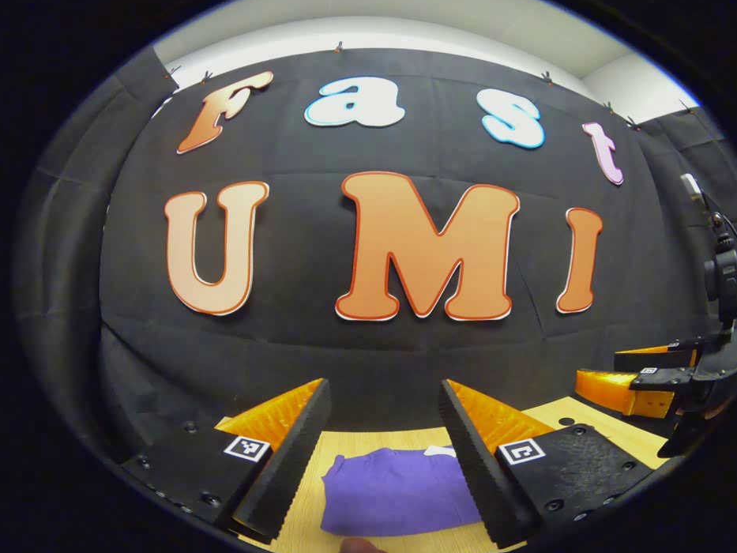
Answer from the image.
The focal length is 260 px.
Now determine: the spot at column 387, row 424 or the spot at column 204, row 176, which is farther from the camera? the spot at column 387, row 424
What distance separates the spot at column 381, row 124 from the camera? 45.7 centimetres
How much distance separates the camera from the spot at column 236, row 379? 51.9 centimetres
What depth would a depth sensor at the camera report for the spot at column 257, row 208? 47.3 centimetres
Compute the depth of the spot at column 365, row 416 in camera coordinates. 54.0 centimetres
